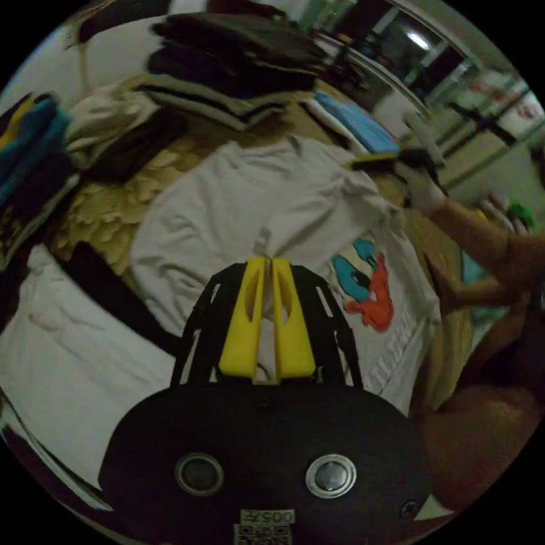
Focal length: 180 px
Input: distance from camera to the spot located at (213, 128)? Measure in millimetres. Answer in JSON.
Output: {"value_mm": 345}
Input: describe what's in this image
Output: A wrist or handheld gripper camera looks down at a light shirt with a cartoon print spread out among piles of folded clothes, with a person's bare limbs at the right.
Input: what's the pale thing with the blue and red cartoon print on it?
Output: a shirt
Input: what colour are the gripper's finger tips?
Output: bright yellow
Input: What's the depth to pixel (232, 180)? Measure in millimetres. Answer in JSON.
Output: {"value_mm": 305}
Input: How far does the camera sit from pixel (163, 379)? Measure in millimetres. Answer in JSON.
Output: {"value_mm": 156}
